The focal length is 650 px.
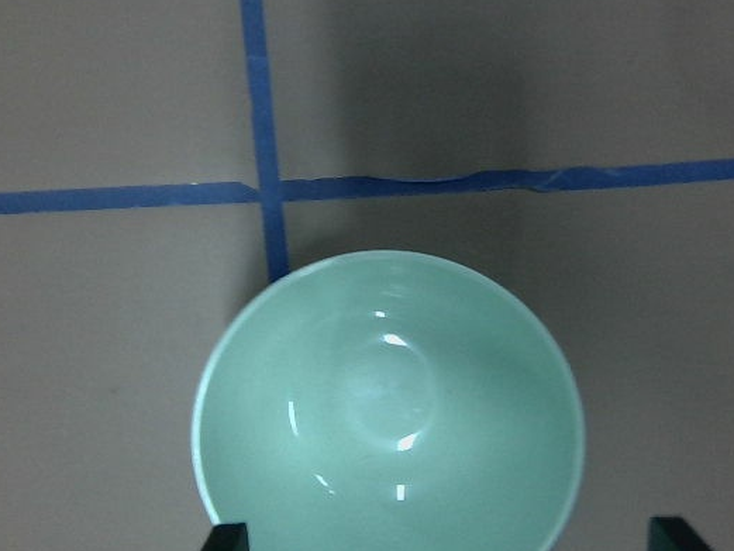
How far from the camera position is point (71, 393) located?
31.2cm

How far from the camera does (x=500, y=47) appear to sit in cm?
29.5

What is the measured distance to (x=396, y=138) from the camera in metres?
0.30

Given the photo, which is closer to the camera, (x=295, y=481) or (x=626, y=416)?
(x=295, y=481)

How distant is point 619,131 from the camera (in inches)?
11.79

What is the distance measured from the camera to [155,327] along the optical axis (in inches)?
12.16

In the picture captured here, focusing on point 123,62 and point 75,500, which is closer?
point 123,62

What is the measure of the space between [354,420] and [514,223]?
4.68 inches

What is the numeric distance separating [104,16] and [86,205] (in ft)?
0.27

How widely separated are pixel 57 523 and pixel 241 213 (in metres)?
0.18

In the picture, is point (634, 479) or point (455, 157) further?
point (634, 479)

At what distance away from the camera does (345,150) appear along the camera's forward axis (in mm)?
299

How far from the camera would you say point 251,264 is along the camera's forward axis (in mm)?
306

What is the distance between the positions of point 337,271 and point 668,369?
178 mm

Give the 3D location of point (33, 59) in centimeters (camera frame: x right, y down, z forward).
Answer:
(-14.5, -9.3, 29.2)

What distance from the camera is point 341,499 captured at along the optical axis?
0.29 metres

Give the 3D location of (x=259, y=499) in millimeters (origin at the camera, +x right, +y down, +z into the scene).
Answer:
(-44, 92, 267)

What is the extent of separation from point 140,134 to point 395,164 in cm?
11.4

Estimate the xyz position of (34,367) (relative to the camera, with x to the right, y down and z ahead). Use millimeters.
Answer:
(-155, 43, 310)

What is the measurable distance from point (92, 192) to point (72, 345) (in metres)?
0.07

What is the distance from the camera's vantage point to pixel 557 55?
11.63 inches
